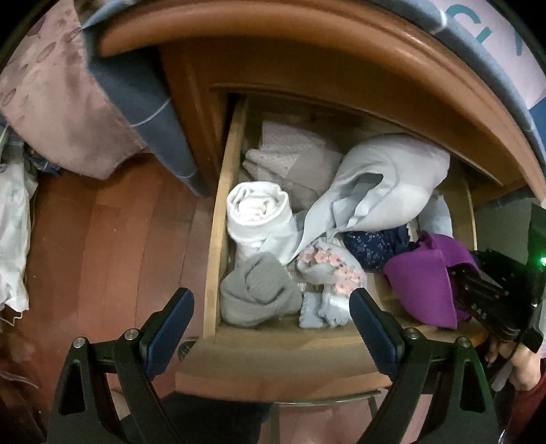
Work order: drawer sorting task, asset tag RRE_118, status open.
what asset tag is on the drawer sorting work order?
The asset tag is RRE_118.
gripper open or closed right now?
Open, jaws apart
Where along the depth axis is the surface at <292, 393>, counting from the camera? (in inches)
4.0 inches
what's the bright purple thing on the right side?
It's a bunched-up piece of purple fabric.
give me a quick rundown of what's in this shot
A two-jaw black gripper is over an open wooden drawer holding bundled cloth items in white, grey, navy, purple and a patterned print, with a wood floor to the left.
